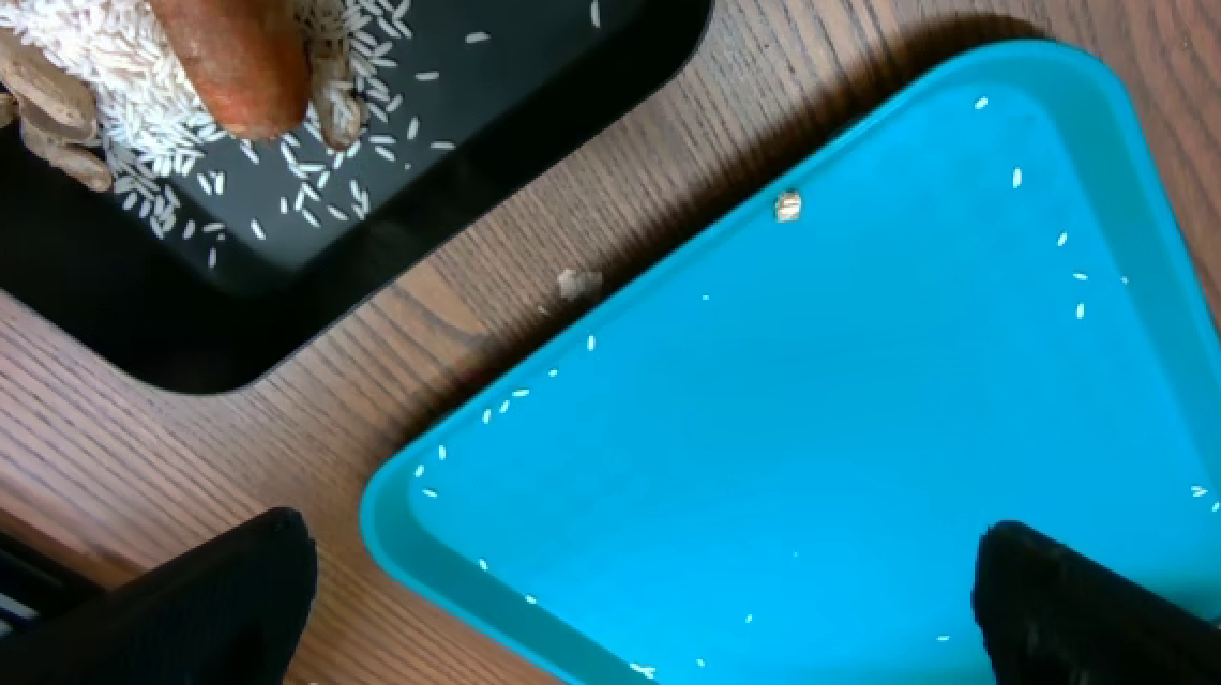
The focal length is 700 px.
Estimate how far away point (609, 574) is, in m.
0.304
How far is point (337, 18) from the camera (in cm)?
18.0
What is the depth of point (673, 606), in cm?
32.1
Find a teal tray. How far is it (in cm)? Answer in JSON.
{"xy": [898, 371], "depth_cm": 26.3}
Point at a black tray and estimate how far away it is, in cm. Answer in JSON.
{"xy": [189, 324], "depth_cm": 20.5}
